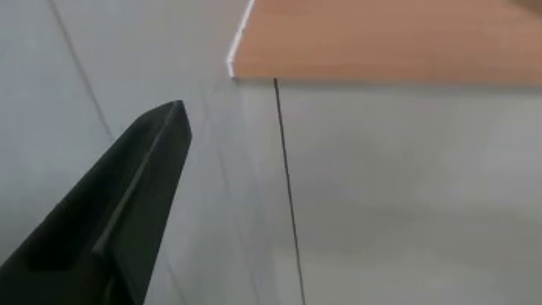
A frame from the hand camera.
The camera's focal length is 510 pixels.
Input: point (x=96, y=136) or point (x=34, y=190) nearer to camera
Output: point (x=34, y=190)
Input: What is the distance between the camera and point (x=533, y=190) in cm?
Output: 47.3
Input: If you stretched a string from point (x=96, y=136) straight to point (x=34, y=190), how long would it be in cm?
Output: 4.4
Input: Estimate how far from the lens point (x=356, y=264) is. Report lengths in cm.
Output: 60.8
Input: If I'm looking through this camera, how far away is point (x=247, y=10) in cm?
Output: 46.2
